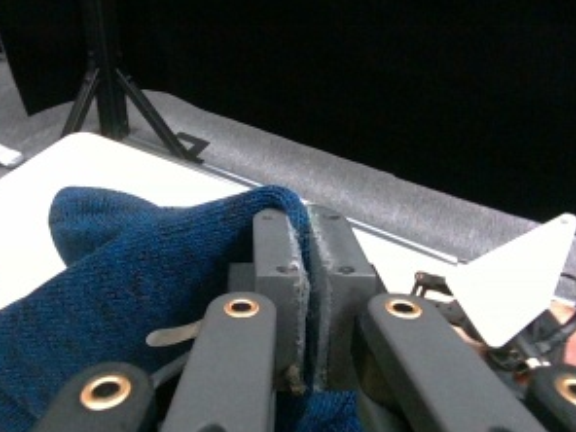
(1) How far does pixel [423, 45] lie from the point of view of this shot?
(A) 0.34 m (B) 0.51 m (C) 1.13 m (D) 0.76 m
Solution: (C)
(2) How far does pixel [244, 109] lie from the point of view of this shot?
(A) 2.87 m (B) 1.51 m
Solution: (B)
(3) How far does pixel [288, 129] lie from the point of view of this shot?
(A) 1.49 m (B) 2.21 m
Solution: (A)
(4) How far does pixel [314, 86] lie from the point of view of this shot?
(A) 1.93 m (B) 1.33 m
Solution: (B)
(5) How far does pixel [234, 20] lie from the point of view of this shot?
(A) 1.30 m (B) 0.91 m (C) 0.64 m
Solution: (A)
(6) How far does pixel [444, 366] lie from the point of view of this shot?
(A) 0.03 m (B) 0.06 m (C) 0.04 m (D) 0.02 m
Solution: (B)
